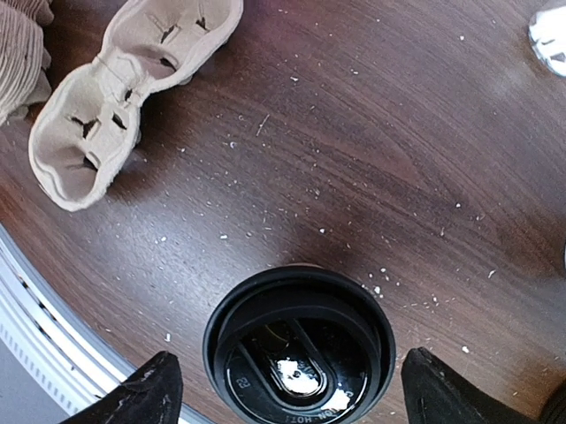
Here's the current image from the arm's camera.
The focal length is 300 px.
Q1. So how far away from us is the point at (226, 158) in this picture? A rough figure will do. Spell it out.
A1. Twenty-two centimetres

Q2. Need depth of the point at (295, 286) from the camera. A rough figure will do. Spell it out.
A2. Twelve centimetres

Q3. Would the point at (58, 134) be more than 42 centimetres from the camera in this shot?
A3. Nope

